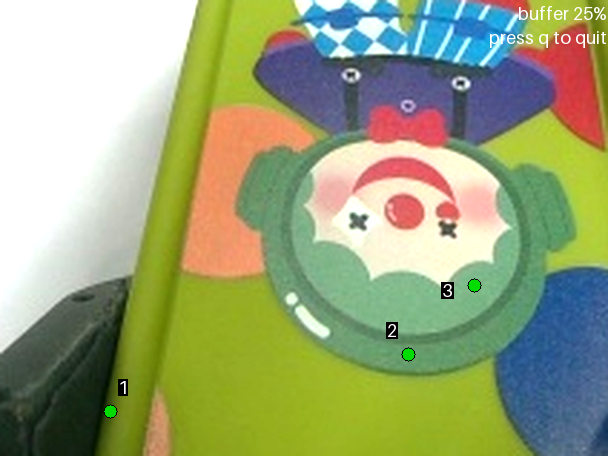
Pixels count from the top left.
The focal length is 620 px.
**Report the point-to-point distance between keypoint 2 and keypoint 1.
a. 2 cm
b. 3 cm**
b. 3 cm

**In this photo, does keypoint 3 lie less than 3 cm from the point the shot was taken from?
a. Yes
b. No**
b. No

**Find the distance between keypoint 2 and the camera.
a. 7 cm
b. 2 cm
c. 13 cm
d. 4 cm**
a. 7 cm

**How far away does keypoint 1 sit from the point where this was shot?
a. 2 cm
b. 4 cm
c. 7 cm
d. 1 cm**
c. 7 cm

